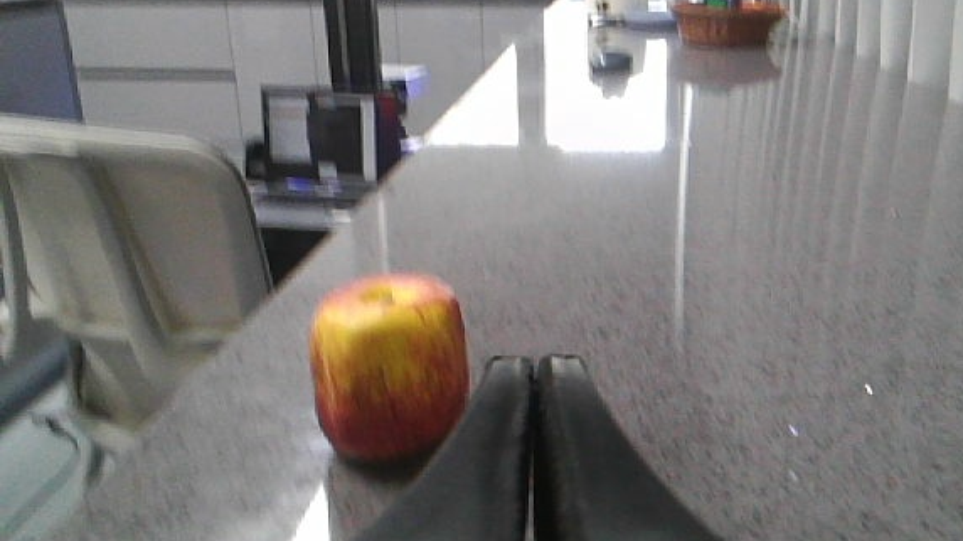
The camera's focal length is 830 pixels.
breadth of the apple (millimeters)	63
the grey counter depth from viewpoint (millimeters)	556
